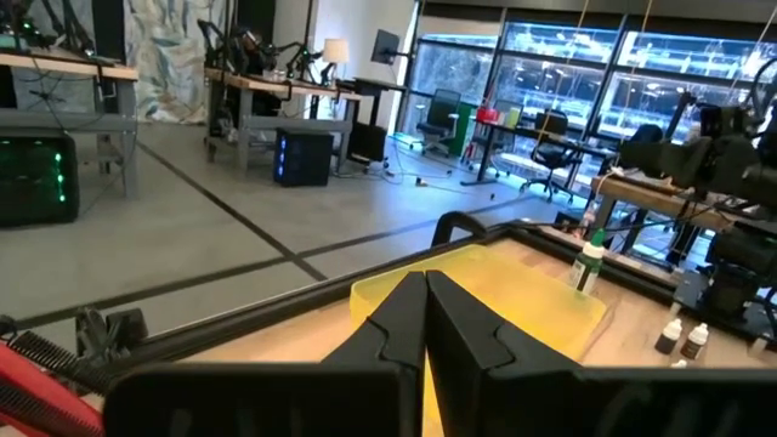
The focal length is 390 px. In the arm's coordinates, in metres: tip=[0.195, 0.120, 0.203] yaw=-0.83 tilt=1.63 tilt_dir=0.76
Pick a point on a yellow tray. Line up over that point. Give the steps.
Yellow tray: at (560, 315)
Going straight down, the gripper lands: below the picture
Error right in the picture ≈ 0.238 m
Error up in the picture ≈ 0.339 m
Picture right, in the arm's axes = (cos(yaw), sin(yaw)) = (cos(-0.83), sin(-0.83)) = (0.675, -0.738)
Picture up, in the arm's axes = (-sin(yaw), cos(yaw)) = (0.738, 0.675)
Move = error right × picture right + error up × picture up = 0.238 × (0.675, -0.738) + 0.339 × (0.738, 0.675) = (0.411, 0.053) m
Target = tip + move = (0.195, 0.120) + (0.411, 0.053) = (0.606, 0.173) m
Distance to move = √(0.411² + 0.053²) = 0.414 m
Lined up before moving (within 0.02 m)? 0.414 ≥ 0.02, so no
